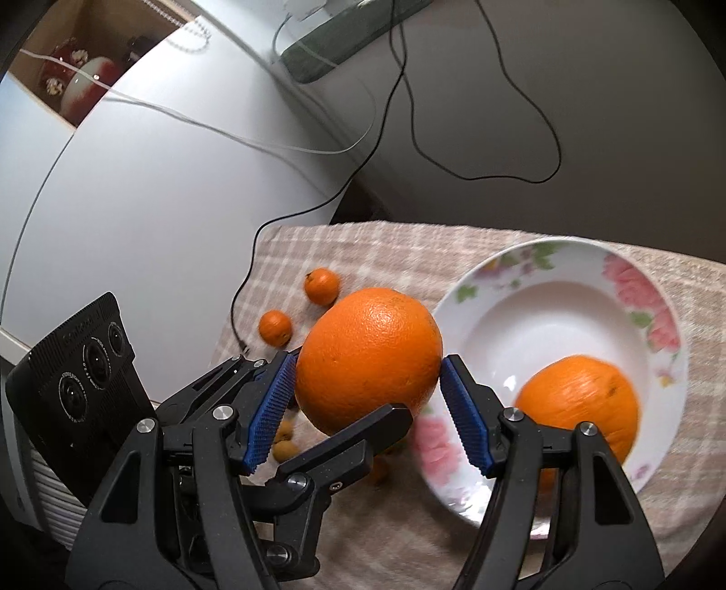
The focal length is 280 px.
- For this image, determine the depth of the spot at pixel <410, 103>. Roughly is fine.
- 39 cm.
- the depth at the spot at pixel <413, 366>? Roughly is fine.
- 11 cm.
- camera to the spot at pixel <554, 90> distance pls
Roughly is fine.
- 24 cm.
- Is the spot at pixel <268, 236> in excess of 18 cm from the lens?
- Yes.
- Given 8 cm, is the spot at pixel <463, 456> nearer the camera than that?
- No.
